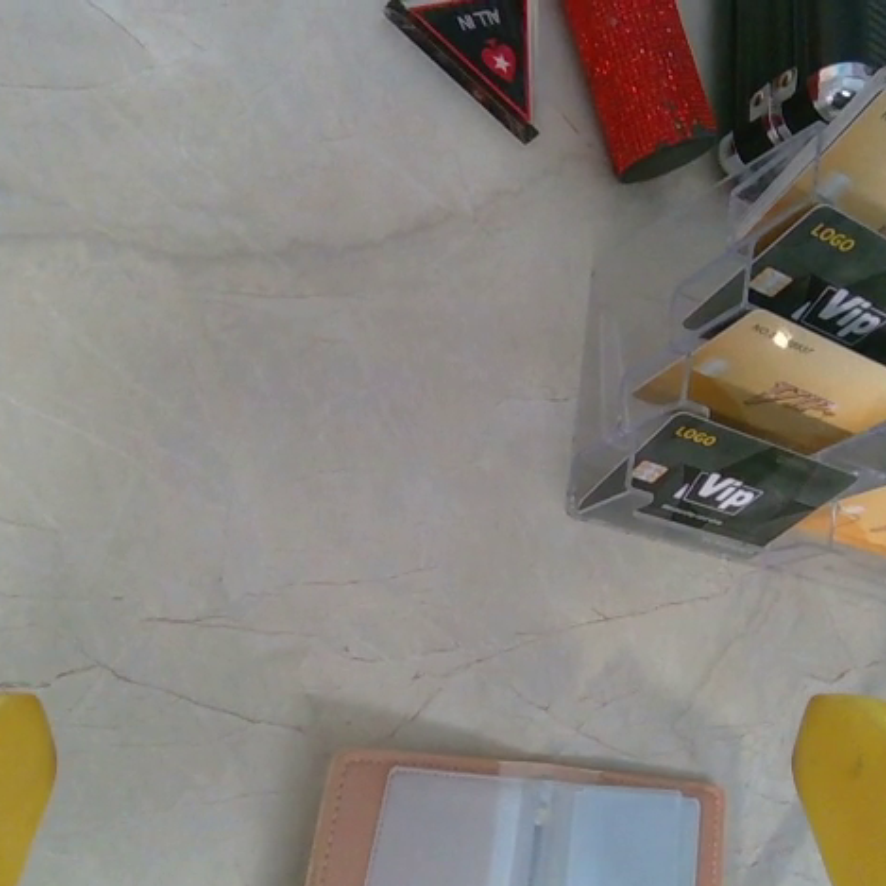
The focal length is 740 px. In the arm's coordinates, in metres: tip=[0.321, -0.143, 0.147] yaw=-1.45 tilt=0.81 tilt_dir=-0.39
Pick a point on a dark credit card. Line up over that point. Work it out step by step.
Dark credit card: at (834, 278)
Where the gripper would land: (210, 678)
Gap right in the image ≈ 0.159 m
Gap up in the image ≈ 0.115 m
Image right, in the arm's axes = (cos(yaw), sin(yaw)) = (cos(-1.45), sin(-1.45)) = (0.121, -0.993)
Image up, in the arm's axes = (-sin(yaw), cos(yaw)) = (0.993, 0.121)
Move = gap right × image right + gap up × image up = 0.159 × (0.121, -0.993) + 0.115 × (0.993, 0.121) = (0.133, -0.144) m
New position = tip + move = (0.321, -0.143) + (0.133, -0.144) = (0.454, -0.287) m
Length of the move = √(0.133² + (-0.144)²) = 0.196 m
Lined up already (within 0.02 m)? 0.196 ≥ 0.02, so no
